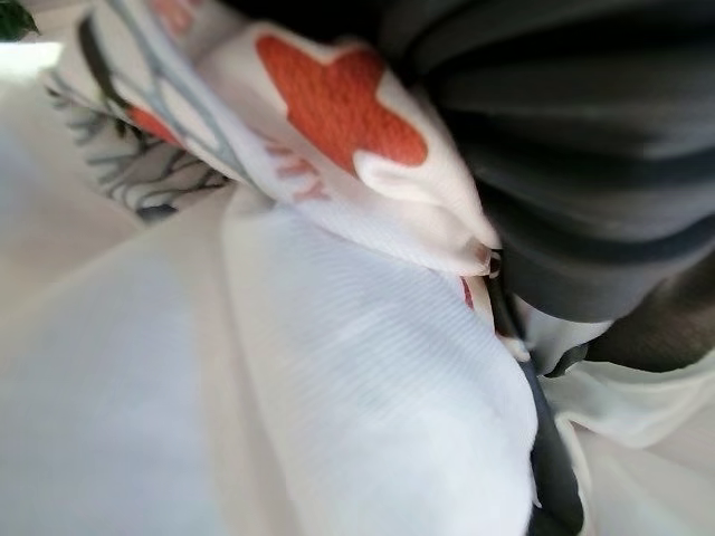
**Question:** At what distance from the camera does the surface at (82, 488) appear, in meters?
**Answer:** 0.075 m

**Question:** Let me check the distance from the surface at (59, 319) to the surface at (175, 496). I need it in meters.
**Answer:** 0.053 m

**Question:** Report the depth value at the surface at (387, 513). I need it in meters.
**Answer:** 0.070 m

